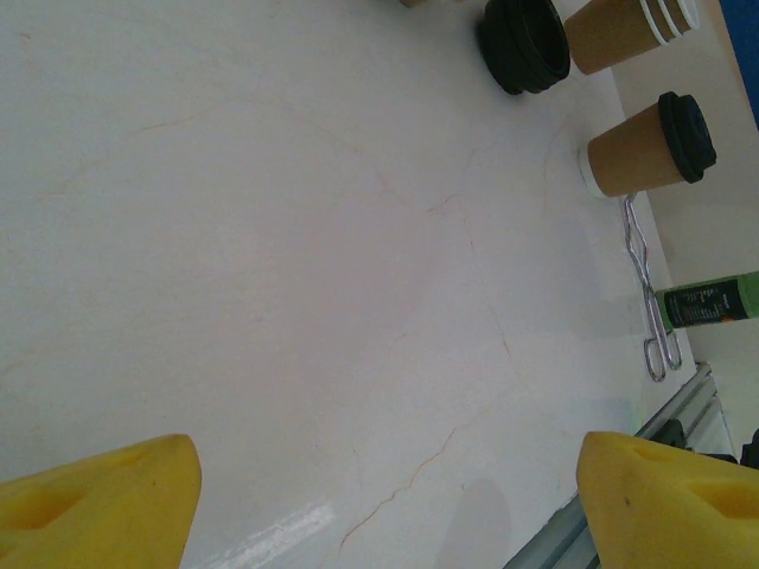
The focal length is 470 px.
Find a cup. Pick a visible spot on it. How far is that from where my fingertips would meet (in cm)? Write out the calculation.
Where the fingertips would meet: pixel (387, 457), depth ~ 9.4 cm
Cup: pixel (659, 147), depth ~ 42.0 cm
Ahead = object depth - fingertip depth = 42.0 - 9.4 = 32.6 cm
Right of the fingertips ~ 25.3 cm
Down from the fingertips ~ -15.9 cm
Straight-line distance = sqrt(ahead**2 + right**2 + down**2) = sqrt(32.6**2 + 25.3**2 + (-15.9)**2) = 44.2 cm
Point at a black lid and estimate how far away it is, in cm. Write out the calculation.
Position in the image: (686, 130)
Edge pixels: (673, 93), (702, 178)
Apparent size = sqrt((702 - 673)**2 + (178 - 93)**2) = 90 px
Actual size ~ 8.4 cm
Distance = focal length * actual size / apparent size = 470 * 8.4 / 90 = 43.9 cm
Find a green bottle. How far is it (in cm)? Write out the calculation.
Position in the image: (728, 299)
Edge pixels: (706, 281), (713, 323)
Apparent size = sqrt((713 - 706)**2 + (323 - 281)**2) = 43 px
Actual size ~ 4.7 cm
Distance = focal length * actual size / apparent size = 470 * 4.7 / 43 = 51.4 cm
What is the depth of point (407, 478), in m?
0.235
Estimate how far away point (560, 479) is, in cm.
33.0
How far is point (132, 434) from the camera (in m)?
0.157
